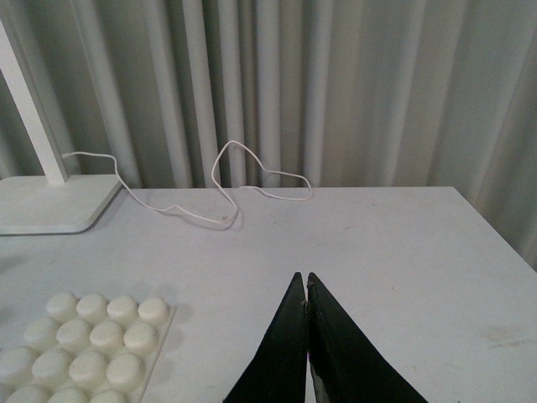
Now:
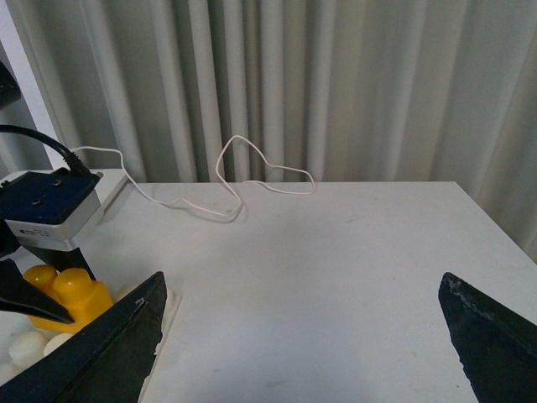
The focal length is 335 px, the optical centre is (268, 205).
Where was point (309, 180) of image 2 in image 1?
[306, 185]
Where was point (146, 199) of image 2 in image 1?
[140, 205]
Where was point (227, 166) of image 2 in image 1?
[223, 171]
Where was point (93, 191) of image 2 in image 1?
moved
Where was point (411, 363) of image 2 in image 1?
[411, 377]
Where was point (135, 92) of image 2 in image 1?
[129, 97]
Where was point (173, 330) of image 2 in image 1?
[167, 344]
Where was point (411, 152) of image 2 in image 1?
[409, 156]
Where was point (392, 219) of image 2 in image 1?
[390, 225]
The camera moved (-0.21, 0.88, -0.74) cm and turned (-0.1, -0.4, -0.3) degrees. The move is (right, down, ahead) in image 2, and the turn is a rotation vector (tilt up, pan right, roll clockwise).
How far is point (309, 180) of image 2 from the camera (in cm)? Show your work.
In image 1: (306, 185)
Lens distortion: small
With the camera's turn undone = (306, 185) rotated by (0.1, 0.4, 0.3) degrees = (308, 185)
Parallax in y = 185 - 180 = 5 px, too small to triangulate
Estimated depth ≈ 60.2 cm
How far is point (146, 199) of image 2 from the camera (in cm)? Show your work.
In image 1: (140, 205)
Lens distortion: small
With the camera's turn undone = (140, 205) rotated by (0.1, 0.4, 0.3) degrees = (143, 204)
Parallax in y = 204 - 199 = 5 px, too small to triangulate
Estimated depth ≈ 53.1 cm
